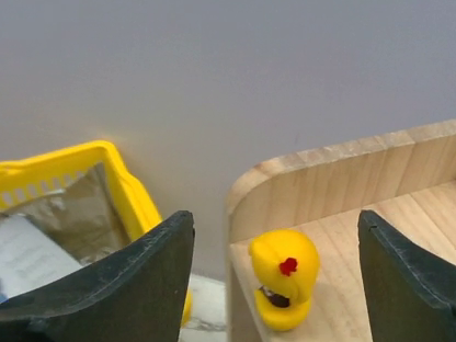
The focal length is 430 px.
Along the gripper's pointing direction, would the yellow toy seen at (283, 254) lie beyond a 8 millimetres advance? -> yes
